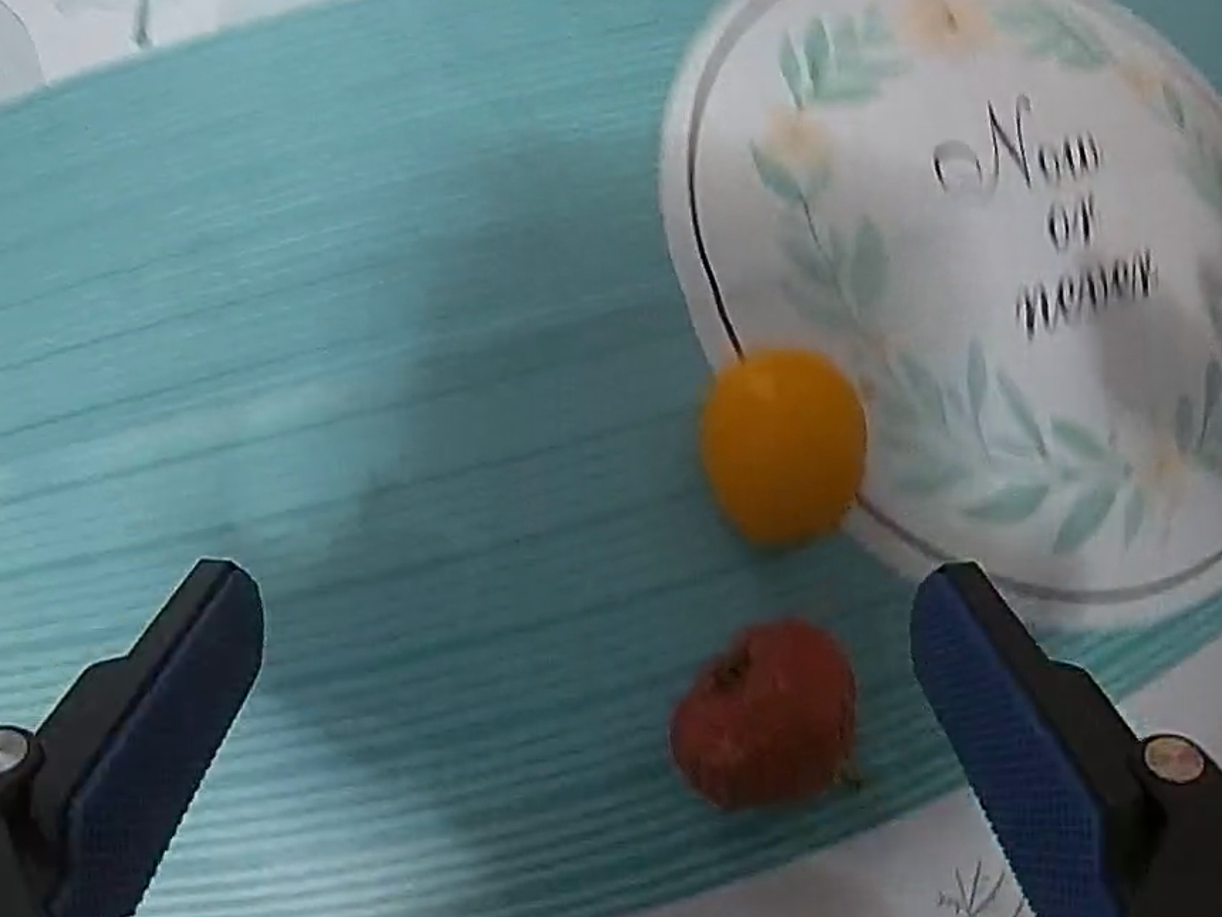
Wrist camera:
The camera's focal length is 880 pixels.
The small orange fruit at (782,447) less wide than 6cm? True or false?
true
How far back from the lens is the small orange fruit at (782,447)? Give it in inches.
5.8in
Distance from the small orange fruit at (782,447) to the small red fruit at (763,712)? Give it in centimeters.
4.6cm
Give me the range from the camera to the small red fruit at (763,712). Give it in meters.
0.128m
